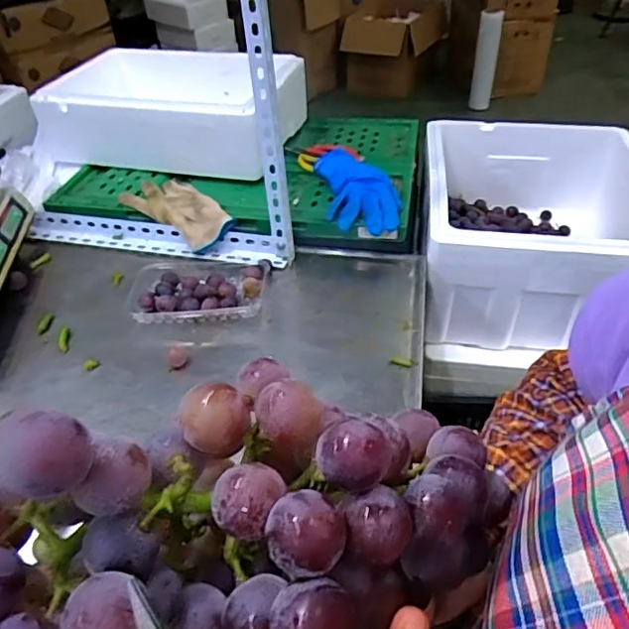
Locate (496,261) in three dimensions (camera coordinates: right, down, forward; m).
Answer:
(0.253, -0.074, 0.773)

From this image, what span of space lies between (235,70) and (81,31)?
187.7 cm

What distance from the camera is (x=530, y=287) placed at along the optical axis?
797mm

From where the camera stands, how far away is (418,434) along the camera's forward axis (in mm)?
254

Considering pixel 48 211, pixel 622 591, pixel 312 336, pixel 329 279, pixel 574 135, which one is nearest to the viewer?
pixel 622 591

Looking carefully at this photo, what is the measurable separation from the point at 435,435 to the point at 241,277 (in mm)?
547

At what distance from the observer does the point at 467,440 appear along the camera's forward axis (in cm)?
24.1

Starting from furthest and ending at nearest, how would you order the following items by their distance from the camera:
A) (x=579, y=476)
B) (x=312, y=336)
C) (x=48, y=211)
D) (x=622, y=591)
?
(x=48, y=211) > (x=312, y=336) > (x=579, y=476) > (x=622, y=591)

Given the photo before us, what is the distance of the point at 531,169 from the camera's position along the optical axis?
1053mm

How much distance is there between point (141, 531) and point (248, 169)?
0.766m

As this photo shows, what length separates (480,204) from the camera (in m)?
1.102

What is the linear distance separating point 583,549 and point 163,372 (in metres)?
0.555

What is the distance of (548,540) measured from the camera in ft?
0.676

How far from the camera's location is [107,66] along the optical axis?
3.327ft

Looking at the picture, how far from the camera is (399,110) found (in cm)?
265.3

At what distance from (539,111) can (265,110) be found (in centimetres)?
233.4

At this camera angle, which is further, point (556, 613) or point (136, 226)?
point (136, 226)

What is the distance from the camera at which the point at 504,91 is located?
253.5cm

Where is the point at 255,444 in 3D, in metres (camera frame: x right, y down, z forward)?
(-0.023, 0.051, 0.216)

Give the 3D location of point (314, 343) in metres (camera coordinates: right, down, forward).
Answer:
(0.001, 0.037, 0.697)

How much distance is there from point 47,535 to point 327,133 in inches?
38.19

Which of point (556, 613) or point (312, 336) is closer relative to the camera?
point (556, 613)

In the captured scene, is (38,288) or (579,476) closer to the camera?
(579,476)
